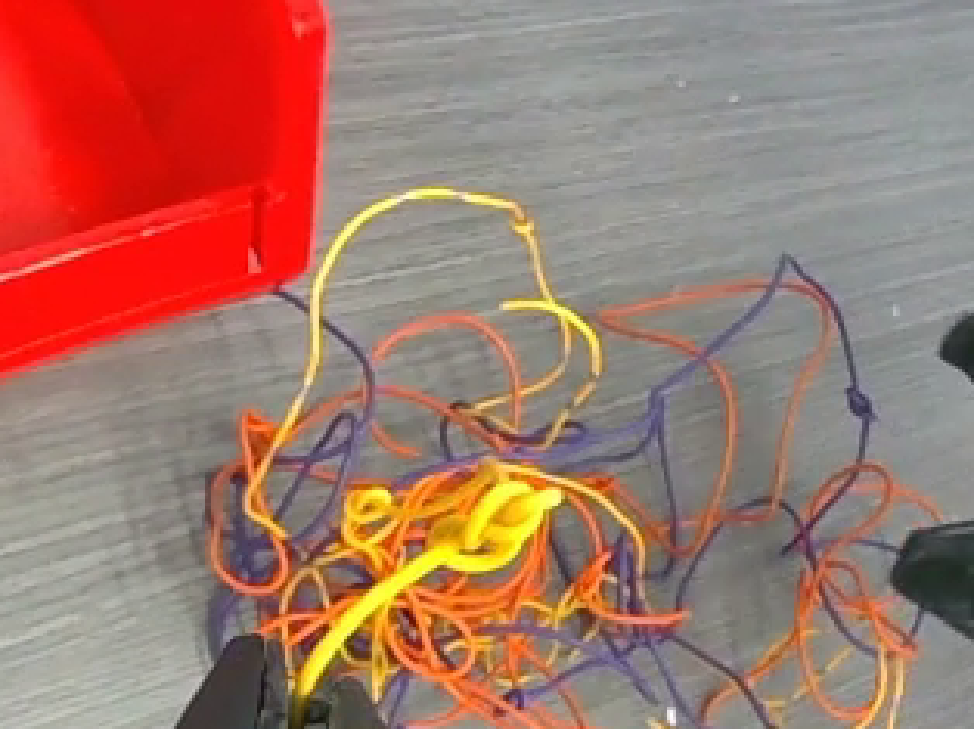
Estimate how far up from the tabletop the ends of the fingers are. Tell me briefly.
The tips are 6.9 inches up.

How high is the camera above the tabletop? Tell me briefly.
It's 12.4 inches up.

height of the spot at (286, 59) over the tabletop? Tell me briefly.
Its height is 2.8 inches.

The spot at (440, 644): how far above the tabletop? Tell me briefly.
It's 0.0 inches up.

